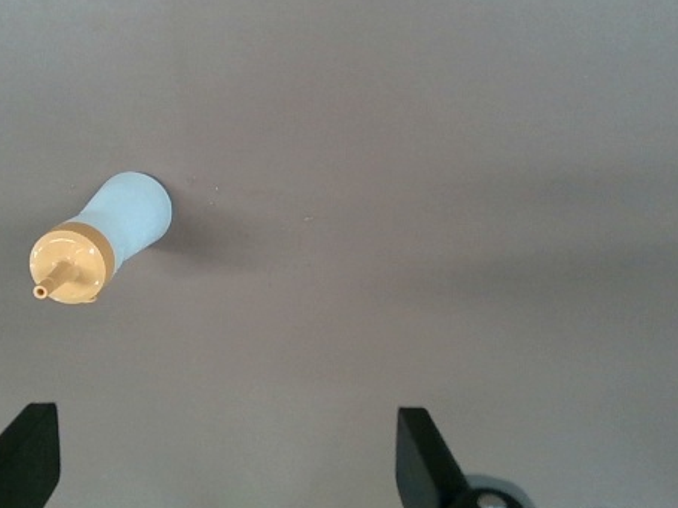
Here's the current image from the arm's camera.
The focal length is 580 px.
### how far do my fingers have to go to hit the bottle at (x=100, y=239), each way
A. left: 10 cm, up: 1 cm and forward: 23 cm B. right: 10 cm, up: 1 cm and forward: 23 cm
A. left: 10 cm, up: 1 cm and forward: 23 cm

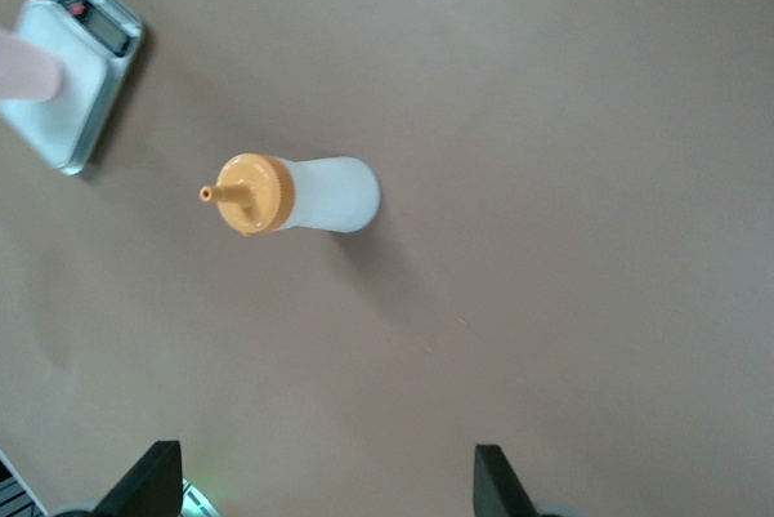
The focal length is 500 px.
### how far do my fingers have to go to hit the sauce, each way
A. right: 4 cm, down: 9 cm and forward: 19 cm B. right: 4 cm, up: 9 cm and forward: 19 cm C. left: 4 cm, down: 9 cm and forward: 19 cm D. left: 4 cm, up: 9 cm and forward: 19 cm
D. left: 4 cm, up: 9 cm and forward: 19 cm

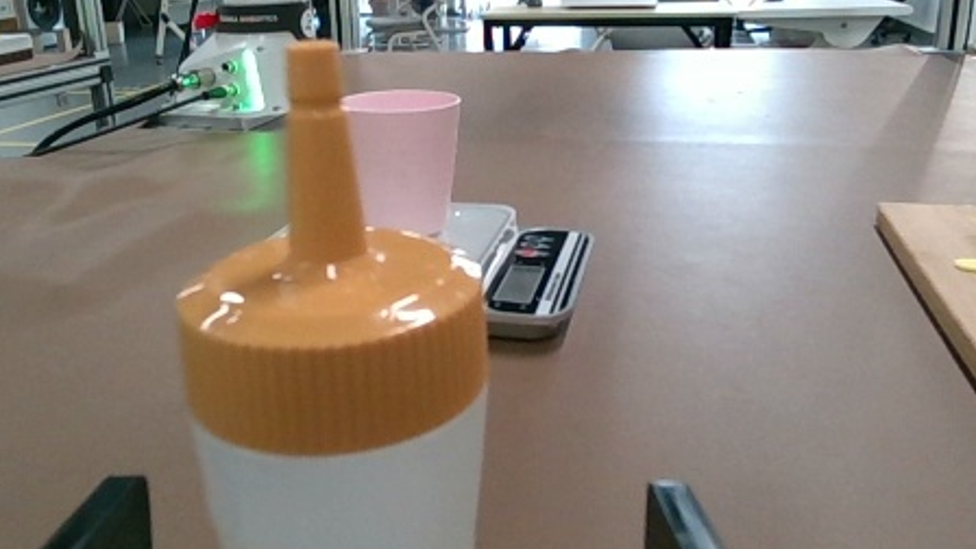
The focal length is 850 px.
### how far do my fingers have to go to hit the nozzle at (x=325, y=155), each way
A. left: 1 cm, down: 7 cm and back: 1 cm B. left: 1 cm, up: 7 cm and back: 1 cm
B. left: 1 cm, up: 7 cm and back: 1 cm

